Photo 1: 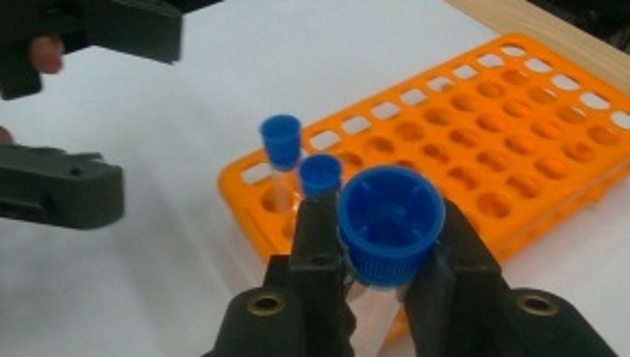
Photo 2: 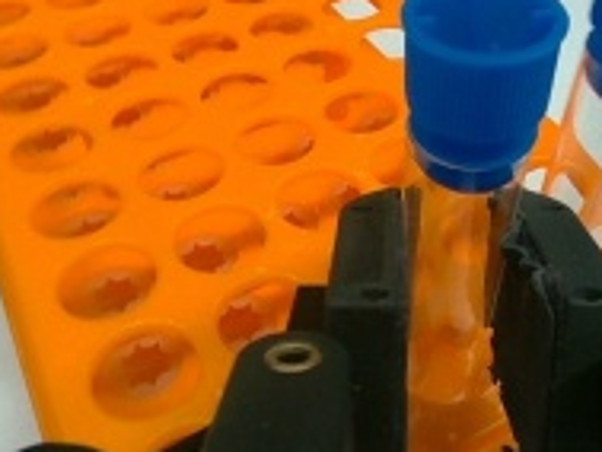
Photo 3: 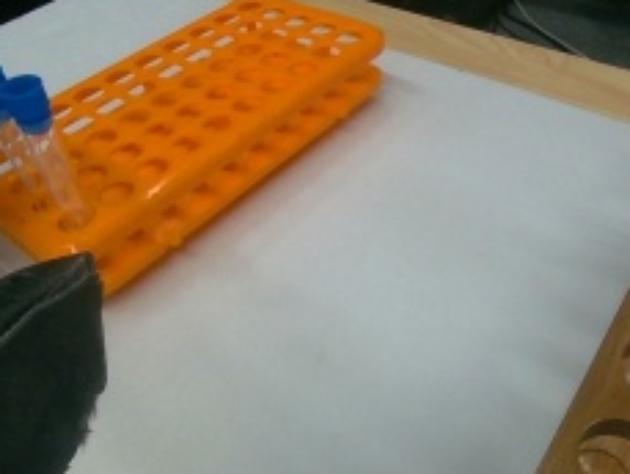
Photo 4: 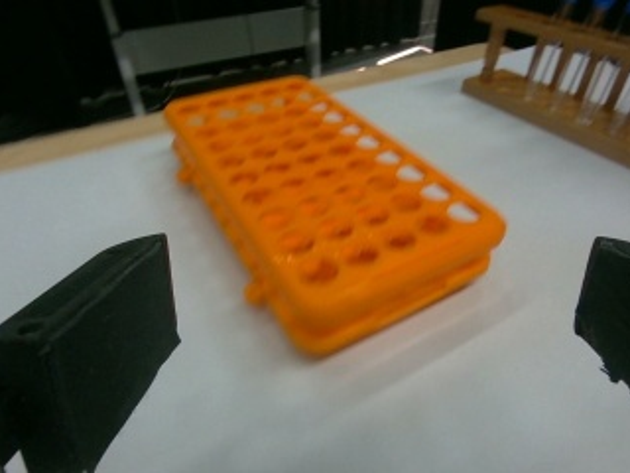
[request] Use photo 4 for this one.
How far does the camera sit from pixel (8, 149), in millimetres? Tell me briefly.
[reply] Around 434 mm.
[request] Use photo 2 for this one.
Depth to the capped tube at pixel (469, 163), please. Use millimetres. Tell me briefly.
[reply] Maybe 64 mm.
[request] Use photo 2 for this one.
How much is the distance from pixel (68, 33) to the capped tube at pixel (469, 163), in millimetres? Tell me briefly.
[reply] ~165 mm
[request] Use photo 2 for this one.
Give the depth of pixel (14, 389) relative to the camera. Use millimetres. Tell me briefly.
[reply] Depth: 179 mm.
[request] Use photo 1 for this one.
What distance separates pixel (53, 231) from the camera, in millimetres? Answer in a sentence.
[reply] The camera is 307 mm from pixel (53, 231).
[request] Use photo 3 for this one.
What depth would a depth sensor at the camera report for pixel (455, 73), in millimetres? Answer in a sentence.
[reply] The depth is 423 mm.
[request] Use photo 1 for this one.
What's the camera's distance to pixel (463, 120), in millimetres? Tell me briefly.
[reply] About 282 mm.
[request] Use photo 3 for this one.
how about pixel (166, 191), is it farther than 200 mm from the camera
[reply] Yes.
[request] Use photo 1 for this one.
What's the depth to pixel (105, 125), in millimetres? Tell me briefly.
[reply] Approximately 373 mm.
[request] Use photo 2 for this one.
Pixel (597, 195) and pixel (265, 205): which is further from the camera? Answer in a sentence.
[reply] Pixel (265, 205) is farther.
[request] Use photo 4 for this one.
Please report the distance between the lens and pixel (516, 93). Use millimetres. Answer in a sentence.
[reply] The depth is 431 mm.
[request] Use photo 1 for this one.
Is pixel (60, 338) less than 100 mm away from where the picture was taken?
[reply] No.
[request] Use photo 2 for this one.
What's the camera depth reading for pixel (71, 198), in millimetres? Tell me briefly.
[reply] 155 mm.
